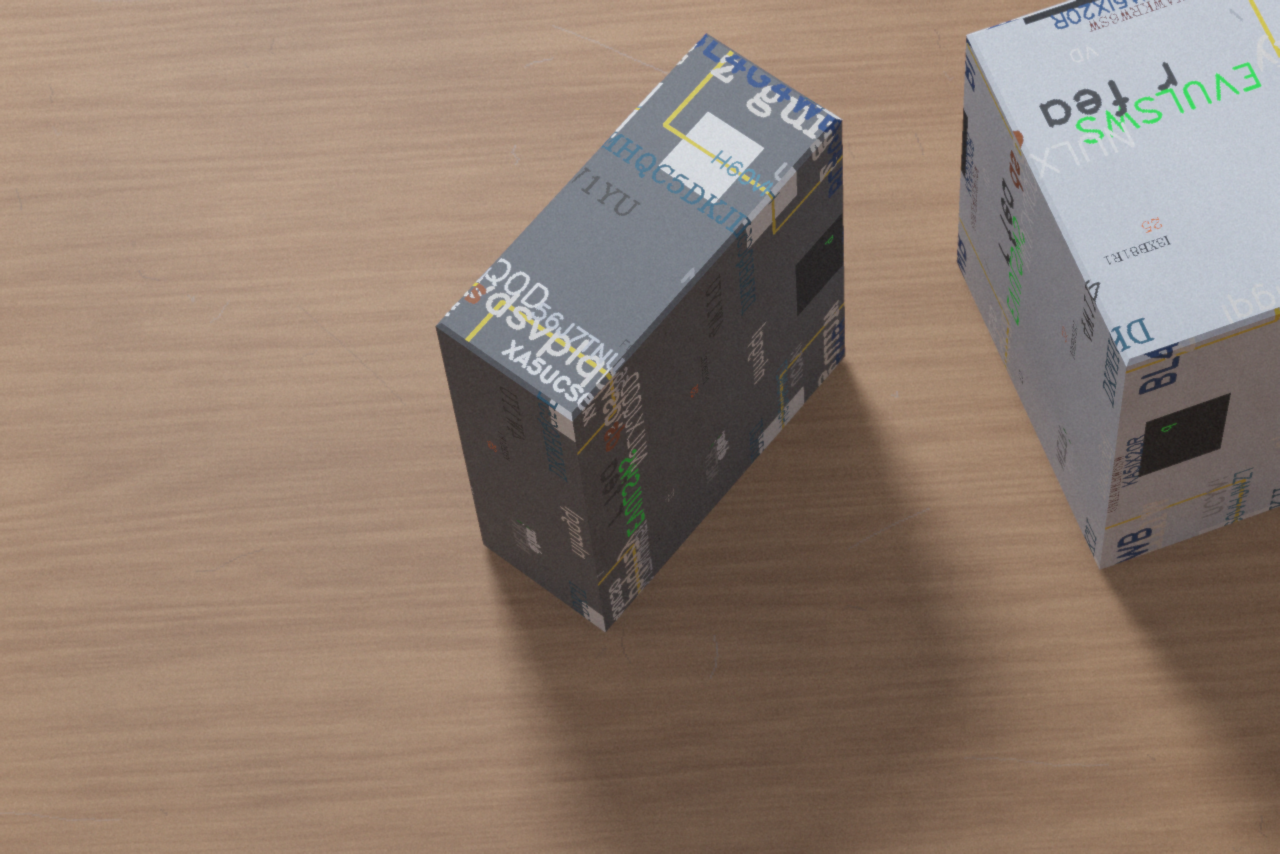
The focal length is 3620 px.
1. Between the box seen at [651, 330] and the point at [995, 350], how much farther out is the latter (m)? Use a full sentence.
Compared with the box seen at [651, 330], the point at [995, 350] is farther from the lens by 0.089 meters.
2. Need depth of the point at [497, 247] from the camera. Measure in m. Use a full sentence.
The depth at the point at [497, 247] is 0.685 meters.
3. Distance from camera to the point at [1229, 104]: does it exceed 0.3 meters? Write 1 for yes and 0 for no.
1
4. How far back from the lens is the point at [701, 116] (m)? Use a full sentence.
The distance between the lens and the point at [701, 116] is 0.598 meters.
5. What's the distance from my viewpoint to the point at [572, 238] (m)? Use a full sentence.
The camera sees the point at [572, 238] at a depth of 0.589 meters.
